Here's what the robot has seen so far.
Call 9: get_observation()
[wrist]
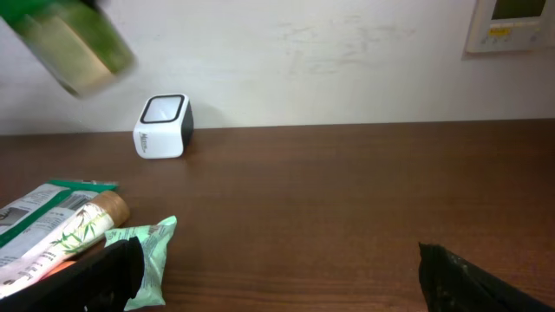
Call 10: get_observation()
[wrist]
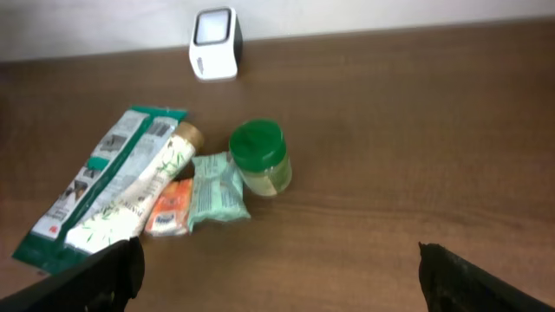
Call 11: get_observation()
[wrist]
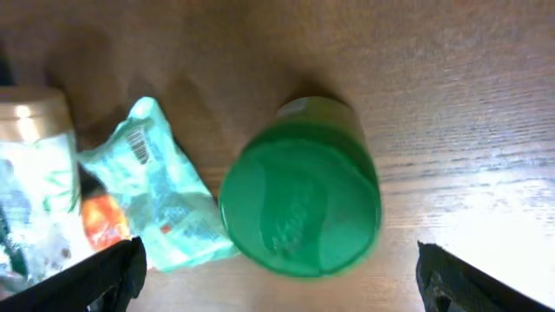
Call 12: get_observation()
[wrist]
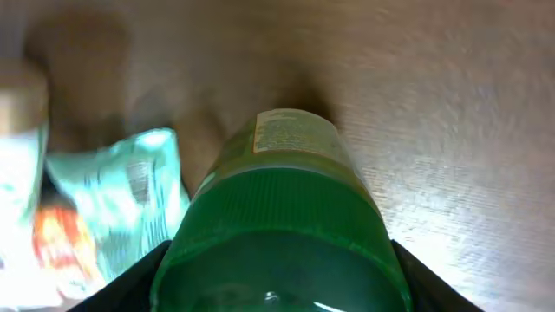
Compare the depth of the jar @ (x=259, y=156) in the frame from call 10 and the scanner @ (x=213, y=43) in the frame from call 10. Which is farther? scanner
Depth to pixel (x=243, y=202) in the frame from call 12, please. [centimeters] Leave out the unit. 7.0
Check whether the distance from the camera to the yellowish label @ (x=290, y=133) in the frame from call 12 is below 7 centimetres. No
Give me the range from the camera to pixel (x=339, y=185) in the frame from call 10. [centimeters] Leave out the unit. 37.4
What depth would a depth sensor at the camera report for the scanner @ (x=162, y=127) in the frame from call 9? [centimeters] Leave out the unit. 50.9
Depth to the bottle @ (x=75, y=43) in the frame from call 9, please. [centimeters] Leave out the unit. 21.6
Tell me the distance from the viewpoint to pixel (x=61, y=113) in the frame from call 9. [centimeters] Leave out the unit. 66.2
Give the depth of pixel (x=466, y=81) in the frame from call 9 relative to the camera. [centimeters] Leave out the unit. 57.9
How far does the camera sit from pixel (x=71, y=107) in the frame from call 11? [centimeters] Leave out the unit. 22.0
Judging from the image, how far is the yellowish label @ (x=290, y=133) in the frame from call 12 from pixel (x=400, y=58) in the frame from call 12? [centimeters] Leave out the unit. 7.1
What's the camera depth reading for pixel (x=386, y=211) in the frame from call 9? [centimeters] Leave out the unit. 37.1
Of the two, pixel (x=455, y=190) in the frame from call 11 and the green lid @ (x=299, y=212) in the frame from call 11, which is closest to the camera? green lid @ (x=299, y=212) in the frame from call 11
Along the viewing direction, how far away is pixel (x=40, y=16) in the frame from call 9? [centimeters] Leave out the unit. 19.9
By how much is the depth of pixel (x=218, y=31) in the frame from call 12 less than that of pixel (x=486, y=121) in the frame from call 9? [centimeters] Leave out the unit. 46.1
